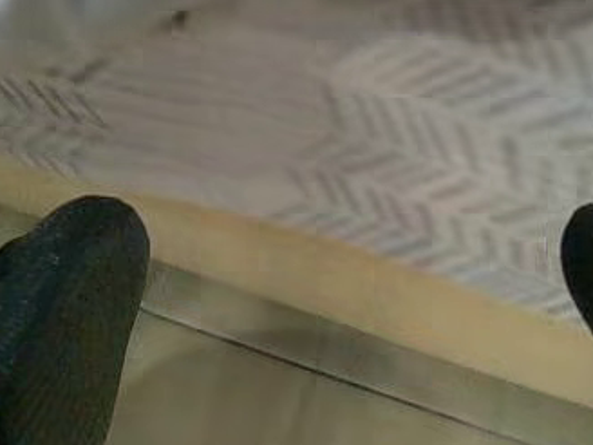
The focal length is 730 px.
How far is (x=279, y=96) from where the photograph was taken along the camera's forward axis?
1.327ft

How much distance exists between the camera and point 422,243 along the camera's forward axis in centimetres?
47.0

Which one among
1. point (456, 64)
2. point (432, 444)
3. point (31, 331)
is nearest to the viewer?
point (31, 331)

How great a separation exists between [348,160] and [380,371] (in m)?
0.353

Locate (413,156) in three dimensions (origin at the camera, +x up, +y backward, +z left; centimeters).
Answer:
(3.7, -41.1, -6.6)

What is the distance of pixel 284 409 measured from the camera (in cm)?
70.7

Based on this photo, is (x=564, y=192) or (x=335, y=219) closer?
(x=564, y=192)

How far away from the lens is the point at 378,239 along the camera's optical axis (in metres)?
0.484

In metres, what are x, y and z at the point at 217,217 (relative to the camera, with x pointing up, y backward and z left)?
(0.004, -0.531, 0.056)

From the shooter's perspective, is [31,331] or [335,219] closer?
[31,331]

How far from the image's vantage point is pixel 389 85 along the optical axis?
14.89 inches

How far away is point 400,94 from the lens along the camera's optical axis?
0.380m

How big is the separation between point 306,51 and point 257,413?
1.396ft

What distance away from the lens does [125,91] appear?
0.424 metres

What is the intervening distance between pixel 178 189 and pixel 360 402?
32.0 centimetres

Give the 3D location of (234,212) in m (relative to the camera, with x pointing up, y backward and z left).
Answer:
(0.007, -0.513, 0.043)

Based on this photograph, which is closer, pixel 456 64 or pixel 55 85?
pixel 456 64

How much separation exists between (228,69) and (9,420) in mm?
349

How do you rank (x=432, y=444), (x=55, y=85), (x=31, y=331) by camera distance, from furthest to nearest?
(x=432, y=444) → (x=55, y=85) → (x=31, y=331)

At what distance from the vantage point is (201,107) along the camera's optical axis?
426mm

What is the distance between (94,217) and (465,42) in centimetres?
29.6

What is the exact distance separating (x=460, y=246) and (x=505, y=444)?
32.7cm

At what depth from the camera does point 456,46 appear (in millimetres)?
354
